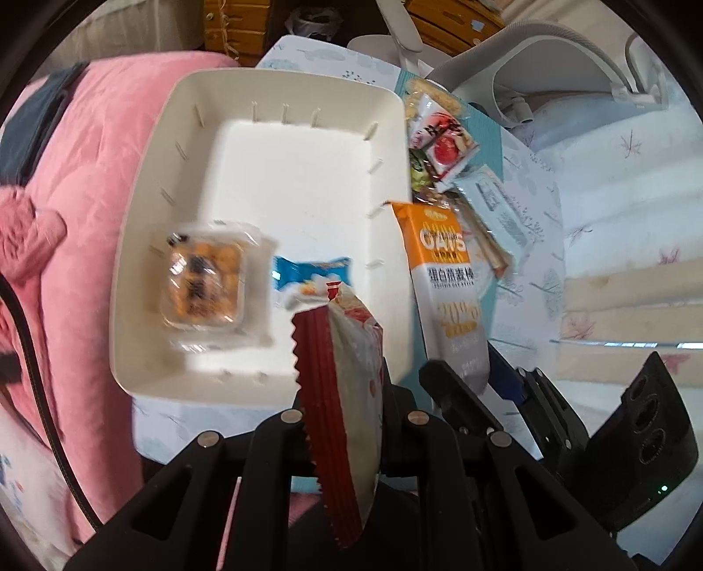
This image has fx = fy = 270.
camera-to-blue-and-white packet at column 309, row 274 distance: 265 millimetres.
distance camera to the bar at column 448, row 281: 143 millimetres.
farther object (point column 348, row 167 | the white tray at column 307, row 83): Point column 348, row 167.
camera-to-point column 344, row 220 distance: 298 millimetres.
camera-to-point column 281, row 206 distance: 279 millimetres.
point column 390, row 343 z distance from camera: 248 millimetres.
